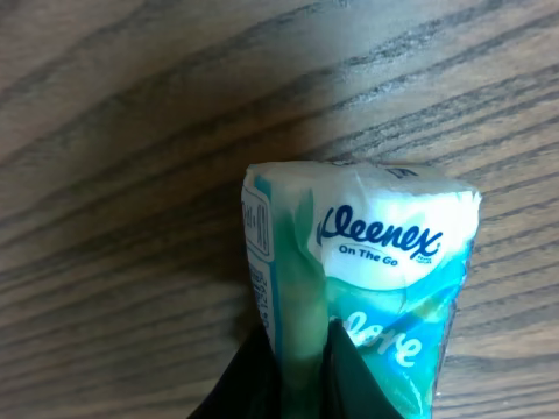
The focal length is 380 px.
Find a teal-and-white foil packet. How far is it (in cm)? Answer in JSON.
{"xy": [360, 228], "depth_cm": 7.5}
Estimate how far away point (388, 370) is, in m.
0.09
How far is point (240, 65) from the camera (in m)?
0.09
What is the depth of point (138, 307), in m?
0.11
